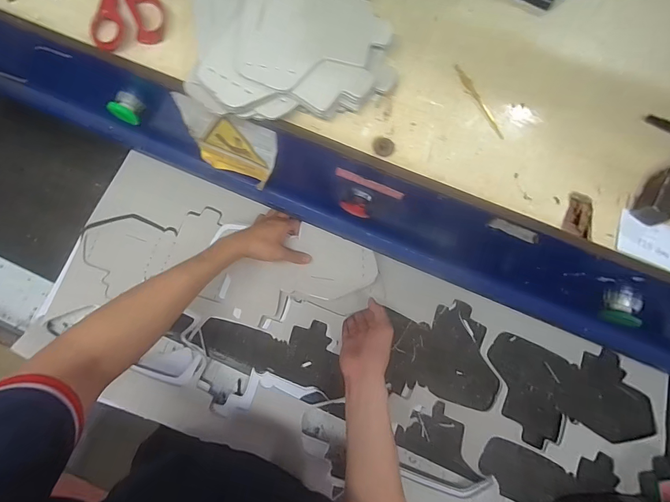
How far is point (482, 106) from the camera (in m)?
0.39
